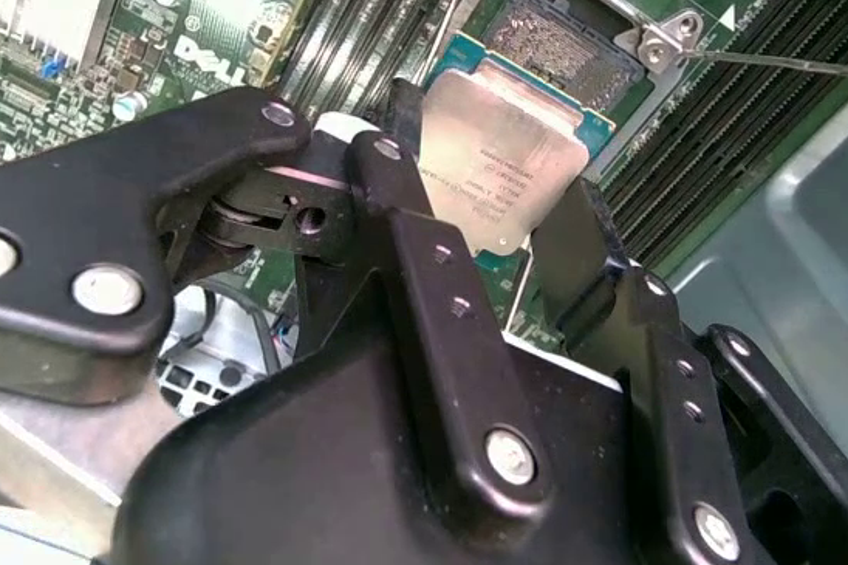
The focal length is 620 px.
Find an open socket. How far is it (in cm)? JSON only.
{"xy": [568, 45], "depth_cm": 20.0}
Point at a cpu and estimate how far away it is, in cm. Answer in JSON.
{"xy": [505, 154], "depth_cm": 14.6}
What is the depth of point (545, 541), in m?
0.062
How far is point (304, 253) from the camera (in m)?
0.106
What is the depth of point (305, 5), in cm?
20.1
